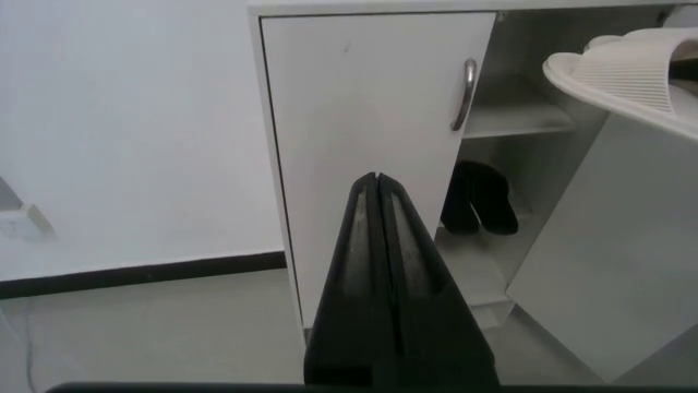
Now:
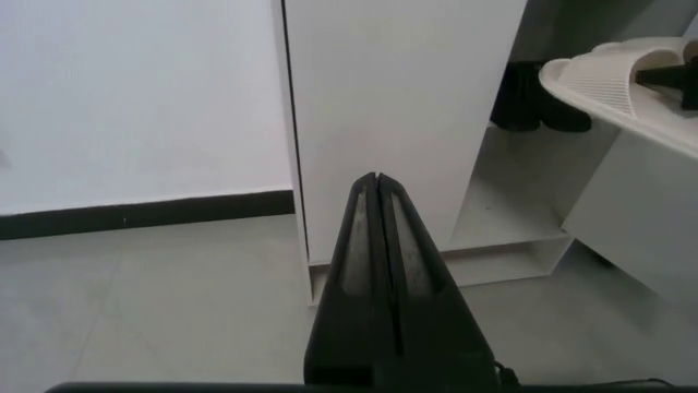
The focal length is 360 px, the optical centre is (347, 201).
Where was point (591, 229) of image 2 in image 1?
[522, 298]
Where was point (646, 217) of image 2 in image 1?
[556, 298]
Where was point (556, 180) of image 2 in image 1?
[500, 253]
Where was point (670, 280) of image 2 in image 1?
[573, 343]
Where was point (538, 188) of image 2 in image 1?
[488, 254]
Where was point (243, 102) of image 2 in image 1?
[249, 192]
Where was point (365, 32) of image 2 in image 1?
[341, 208]
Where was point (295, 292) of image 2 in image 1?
[290, 339]
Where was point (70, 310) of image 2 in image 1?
[109, 356]
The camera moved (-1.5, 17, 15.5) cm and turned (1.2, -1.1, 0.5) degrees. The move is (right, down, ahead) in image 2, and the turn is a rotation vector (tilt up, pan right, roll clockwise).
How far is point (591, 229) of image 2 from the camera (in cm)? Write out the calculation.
Match in image 1: (522, 298)
Lens distortion: small
Without the rotation = (522, 298) rotated by (-1.2, 1.1, -0.5) degrees = (533, 306)
Disparity in y = 306 − 229 = 77 px
Pixels from centre = 306 − 201 = 105 px
Depth = (focal length × move down − pixels from centre × move ahead) / disparity = (360 × 17 − 105 × 15.5) / 77 = (6120 − 1627.5) / 77 = 4492.5 / 77 = 58.3 cm
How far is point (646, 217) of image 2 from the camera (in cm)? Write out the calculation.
Match in image 1: (556, 298)
Lens distortion: small
Without the rotation = (556, 298) rotated by (-1.2, 1.1, -0.5) degrees = (568, 305)
Disparity in y = 305 − 217 = 88 px
Pixels from centre = 305 − 201 = 104 px
Depth = (focal length × move down − pixels from centre × move ahead) / disparity = (360 × 17 − 104 × 15.5) / 88 = (6120 − 1612) / 88 = 4508 / 88 = 51.2 cm
